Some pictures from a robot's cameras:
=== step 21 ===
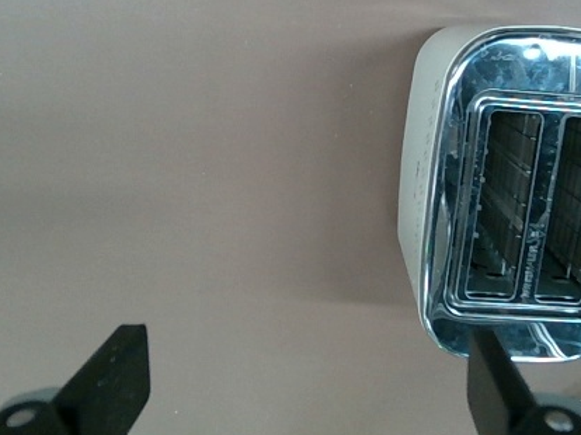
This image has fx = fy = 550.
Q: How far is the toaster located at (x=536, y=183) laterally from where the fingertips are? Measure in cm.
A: right: 14.3
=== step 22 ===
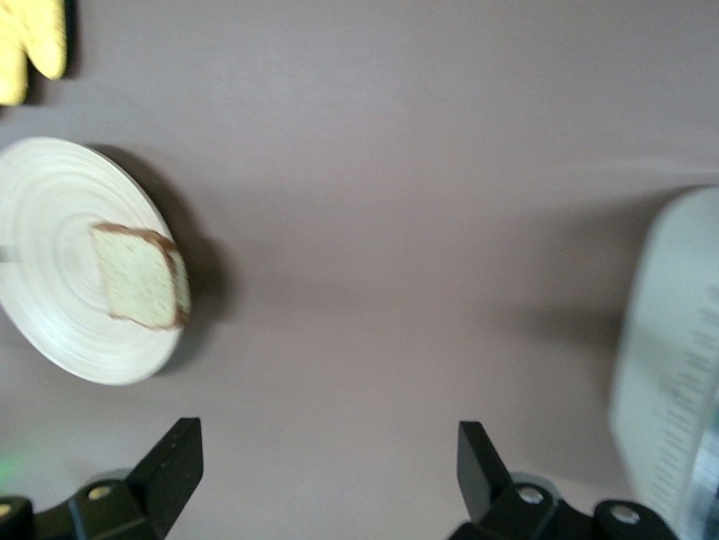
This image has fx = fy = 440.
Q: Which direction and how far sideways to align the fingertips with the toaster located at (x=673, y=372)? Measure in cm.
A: right: 20.9
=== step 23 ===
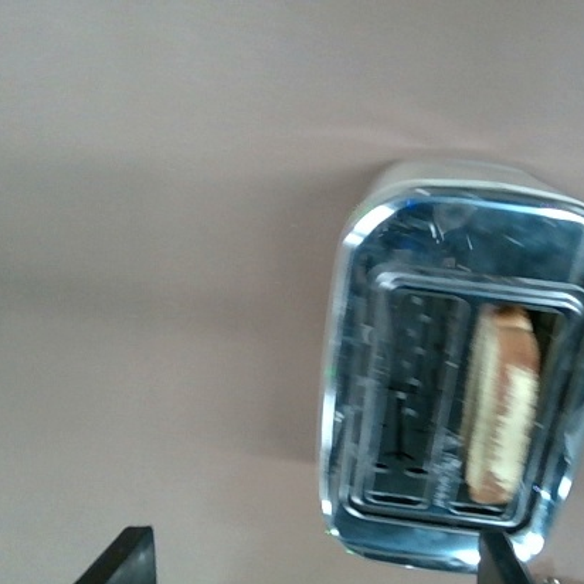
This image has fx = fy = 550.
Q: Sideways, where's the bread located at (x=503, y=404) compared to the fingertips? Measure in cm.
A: right: 8.4
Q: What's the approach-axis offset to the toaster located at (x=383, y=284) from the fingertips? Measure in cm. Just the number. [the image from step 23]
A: 13.3
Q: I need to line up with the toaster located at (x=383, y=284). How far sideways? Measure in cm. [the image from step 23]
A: right: 2.5
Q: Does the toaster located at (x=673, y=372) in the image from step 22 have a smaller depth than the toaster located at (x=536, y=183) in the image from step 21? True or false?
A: true
